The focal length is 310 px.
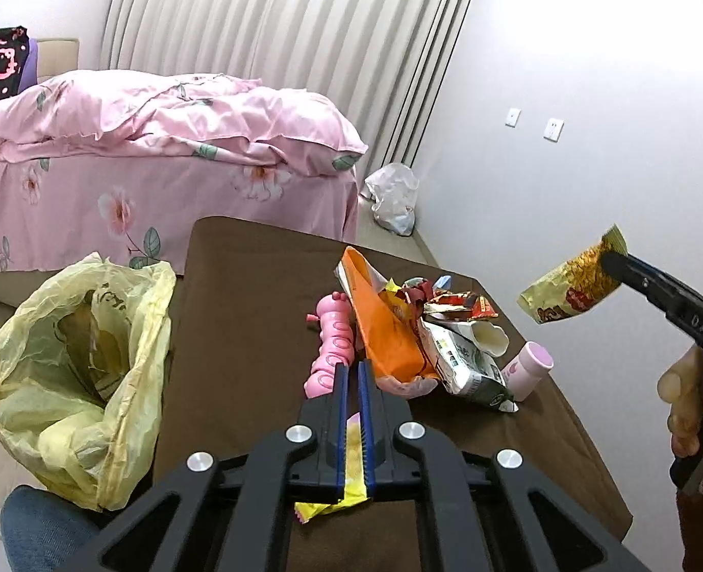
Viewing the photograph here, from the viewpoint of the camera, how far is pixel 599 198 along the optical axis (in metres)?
0.703

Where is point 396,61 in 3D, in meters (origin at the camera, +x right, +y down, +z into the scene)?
(0.320, -1.612, 1.807)

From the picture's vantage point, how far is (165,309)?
24.9cm

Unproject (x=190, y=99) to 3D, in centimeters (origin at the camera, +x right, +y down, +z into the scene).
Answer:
(-41.0, -48.2, 62.0)

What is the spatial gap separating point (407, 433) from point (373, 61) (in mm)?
2385

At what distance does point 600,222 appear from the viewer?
701 mm

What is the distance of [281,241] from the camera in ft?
1.513

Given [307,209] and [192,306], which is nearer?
[192,306]

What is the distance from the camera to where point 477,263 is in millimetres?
1344

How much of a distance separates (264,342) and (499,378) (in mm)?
265

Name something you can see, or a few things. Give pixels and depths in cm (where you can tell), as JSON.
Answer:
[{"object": "brown table", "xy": [250, 287], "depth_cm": 34.4}, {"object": "yellow trash bag", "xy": [72, 379]}, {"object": "yellow wrapper", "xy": [356, 489], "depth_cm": 18.0}]

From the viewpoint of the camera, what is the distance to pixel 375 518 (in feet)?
0.591

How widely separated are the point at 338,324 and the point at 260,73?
7.294ft

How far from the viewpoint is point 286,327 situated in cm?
31.5

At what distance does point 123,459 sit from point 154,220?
51.4 cm

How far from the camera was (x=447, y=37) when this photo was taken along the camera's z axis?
5.507ft

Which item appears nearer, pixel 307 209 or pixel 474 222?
pixel 307 209

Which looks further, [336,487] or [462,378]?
[462,378]
